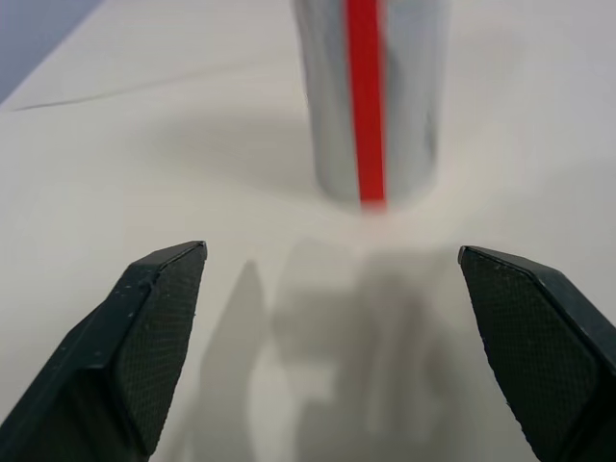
Question: Checking: how far is the point at 524,300 from my camera right now? Report lengths in millimetres. Just the number.
Answer: 74

Question: What is the depth value of the point at 365,352? Report lengths in millimetres. Just the number.
Answer: 114

Question: Please compute the straight-line distance between the point at 365,352 and the point at 524,300. Report lengths in millimetres. Just the number.
Answer: 52

Question: Give me the direct distance from the point at 421,207 to the point at 341,287. Report lengths in millimetres. Just the number.
Answer: 42

Question: Depth to the point at 421,207, please. Report lengths in millimetres. Just the number.
Answer: 140

